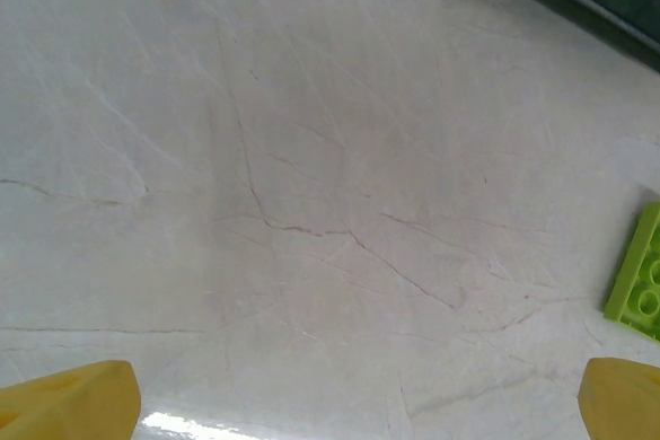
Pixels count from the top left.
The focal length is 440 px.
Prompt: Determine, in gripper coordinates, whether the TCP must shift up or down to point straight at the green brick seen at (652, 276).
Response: Shift down.

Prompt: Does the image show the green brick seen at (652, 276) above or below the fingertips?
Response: The green brick seen at (652, 276) appears above the fingertips in the image.

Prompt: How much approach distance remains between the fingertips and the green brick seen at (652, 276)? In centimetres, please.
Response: About 11.4 cm along the axis.

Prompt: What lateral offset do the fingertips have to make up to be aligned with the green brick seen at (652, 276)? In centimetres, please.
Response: Close to 14.7 cm to the right.

